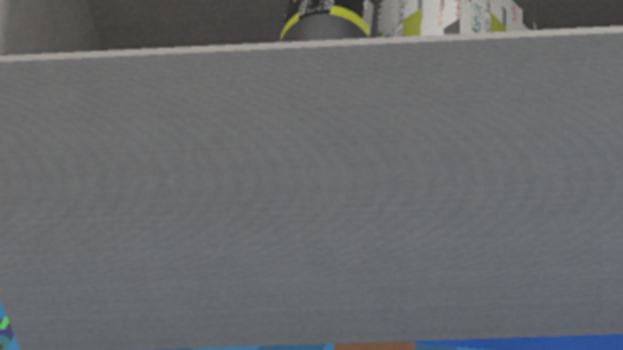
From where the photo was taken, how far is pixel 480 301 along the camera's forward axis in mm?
865

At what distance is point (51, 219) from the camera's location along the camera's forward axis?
0.841 metres

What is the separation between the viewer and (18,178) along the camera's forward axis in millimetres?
821

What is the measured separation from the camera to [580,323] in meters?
0.873

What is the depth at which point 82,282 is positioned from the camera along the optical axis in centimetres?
87.6

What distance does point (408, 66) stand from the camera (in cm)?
74.7

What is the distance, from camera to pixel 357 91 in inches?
29.97

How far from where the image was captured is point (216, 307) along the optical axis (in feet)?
2.900

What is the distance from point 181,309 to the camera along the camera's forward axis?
0.887 metres
